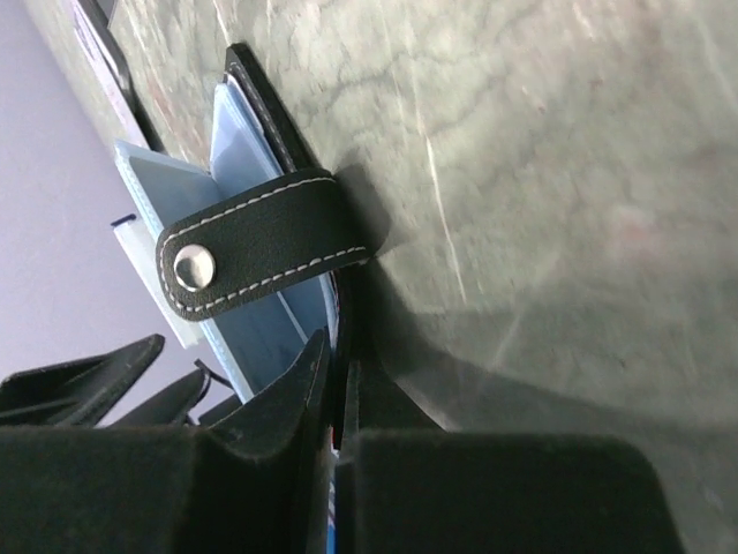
Of the spot at [383, 130] and the spot at [232, 487], the one in front from the camera's view is the spot at [232, 487].
Of the spot at [92, 212] and the spot at [452, 260], the one in front from the camera's view is the spot at [452, 260].
In camera coordinates, the spot at [378, 104] has a depth of 8.6 cm.
